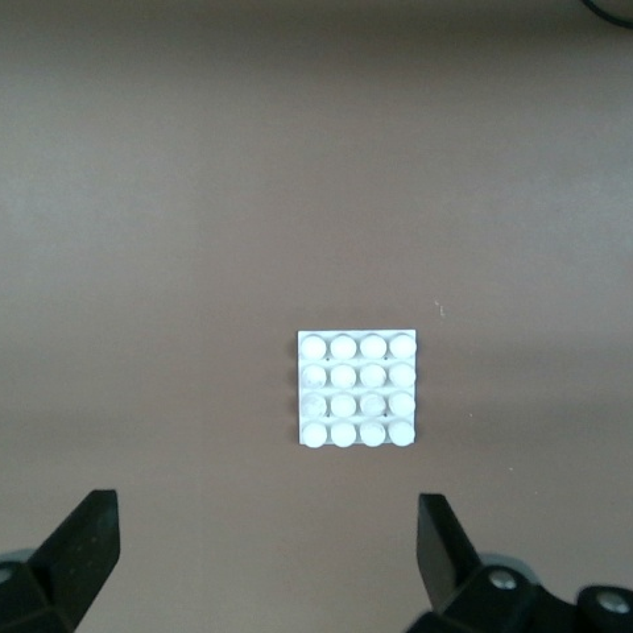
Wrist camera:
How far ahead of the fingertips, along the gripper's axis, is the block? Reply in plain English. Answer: The block is 38.9 cm ahead.
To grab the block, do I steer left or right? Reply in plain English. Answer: Right, that's it.
